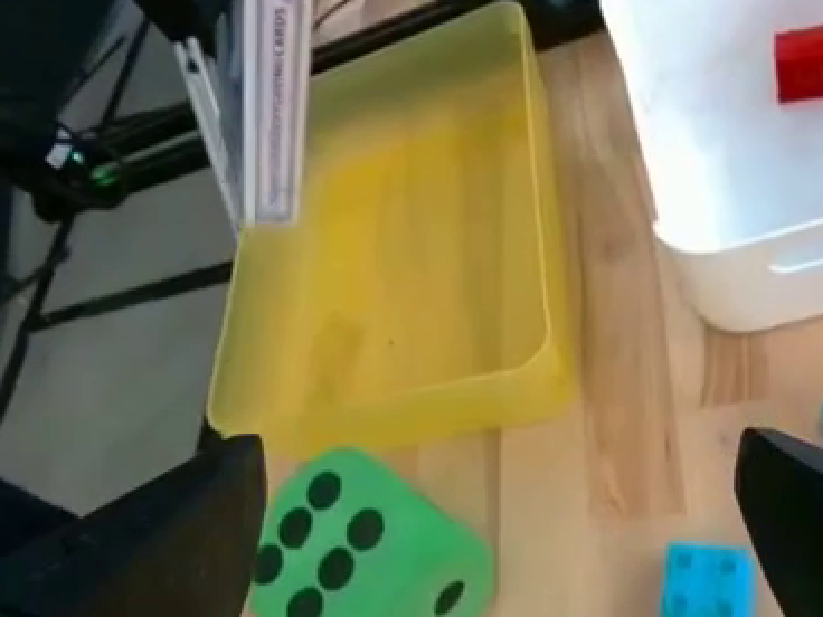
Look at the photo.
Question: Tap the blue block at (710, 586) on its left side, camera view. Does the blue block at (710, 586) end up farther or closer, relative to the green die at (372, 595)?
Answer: Farther

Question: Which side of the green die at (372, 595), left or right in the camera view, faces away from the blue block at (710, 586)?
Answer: Left

